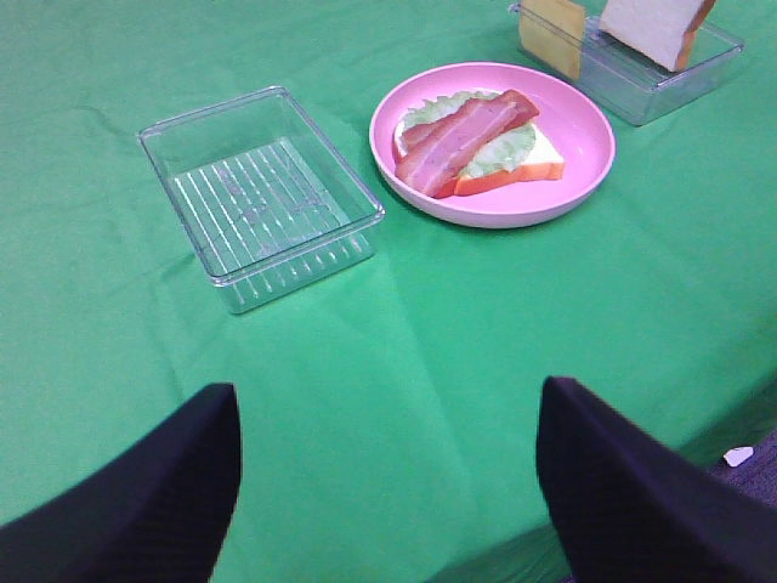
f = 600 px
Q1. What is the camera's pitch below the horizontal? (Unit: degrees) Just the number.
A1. 52

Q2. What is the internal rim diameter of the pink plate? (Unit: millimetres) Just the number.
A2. 198

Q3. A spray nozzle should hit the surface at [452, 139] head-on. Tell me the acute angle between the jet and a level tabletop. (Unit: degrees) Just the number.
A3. 84

